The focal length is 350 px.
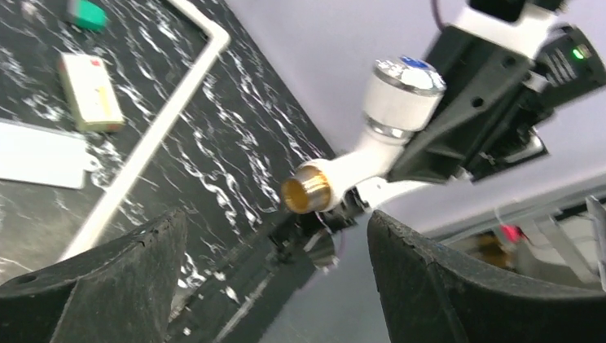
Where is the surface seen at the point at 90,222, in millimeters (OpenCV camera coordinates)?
(-264, 64, 418)

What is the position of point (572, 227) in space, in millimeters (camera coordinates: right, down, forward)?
(589, 124, 800)

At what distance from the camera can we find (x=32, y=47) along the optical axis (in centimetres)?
48.0

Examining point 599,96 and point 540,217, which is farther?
point 540,217

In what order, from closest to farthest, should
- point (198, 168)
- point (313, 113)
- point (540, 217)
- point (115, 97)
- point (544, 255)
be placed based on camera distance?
1. point (115, 97)
2. point (198, 168)
3. point (540, 217)
4. point (313, 113)
5. point (544, 255)

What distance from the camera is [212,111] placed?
2.201 feet

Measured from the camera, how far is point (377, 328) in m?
0.739

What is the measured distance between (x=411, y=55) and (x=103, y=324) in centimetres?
78.6

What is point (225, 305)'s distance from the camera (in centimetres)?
52.4

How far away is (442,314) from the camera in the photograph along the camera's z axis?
81mm

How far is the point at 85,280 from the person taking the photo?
71 millimetres

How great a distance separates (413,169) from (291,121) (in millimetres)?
620

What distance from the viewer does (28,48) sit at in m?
0.475

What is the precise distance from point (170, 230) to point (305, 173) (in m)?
0.071

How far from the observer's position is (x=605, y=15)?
0.599 meters

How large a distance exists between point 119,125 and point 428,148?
446mm

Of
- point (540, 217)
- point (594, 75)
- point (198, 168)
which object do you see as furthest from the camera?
point (540, 217)

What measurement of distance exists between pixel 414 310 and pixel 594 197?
78.2 centimetres

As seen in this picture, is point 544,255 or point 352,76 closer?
point 352,76

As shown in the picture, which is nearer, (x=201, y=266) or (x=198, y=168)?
(x=201, y=266)

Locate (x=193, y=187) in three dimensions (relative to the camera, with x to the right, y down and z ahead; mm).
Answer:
(-181, 27, 571)

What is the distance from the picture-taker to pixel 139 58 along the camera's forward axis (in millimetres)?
606

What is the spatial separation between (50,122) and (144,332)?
47.7 cm
